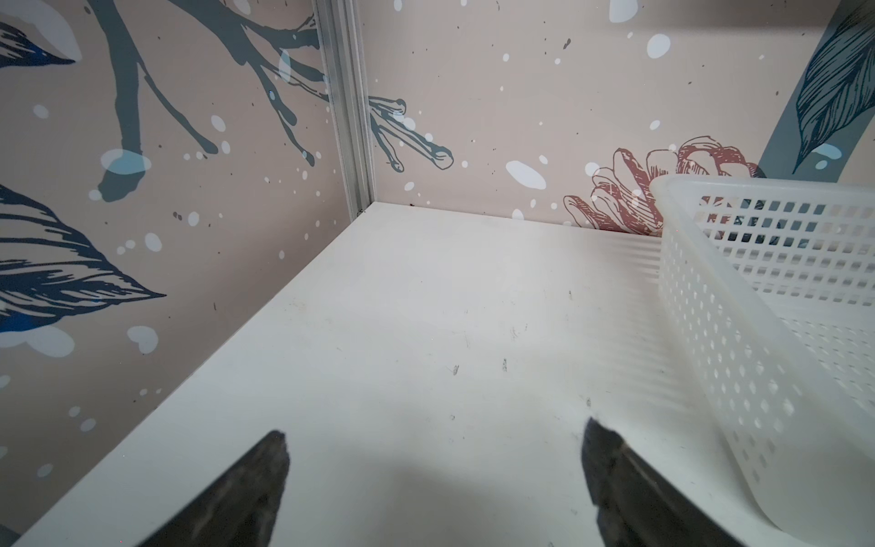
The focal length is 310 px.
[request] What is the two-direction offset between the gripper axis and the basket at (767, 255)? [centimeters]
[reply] right: 30.6, down: 3.0
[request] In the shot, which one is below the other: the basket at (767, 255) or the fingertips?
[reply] the fingertips
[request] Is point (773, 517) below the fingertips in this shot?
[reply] yes
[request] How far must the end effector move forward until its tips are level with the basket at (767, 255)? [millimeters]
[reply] 194
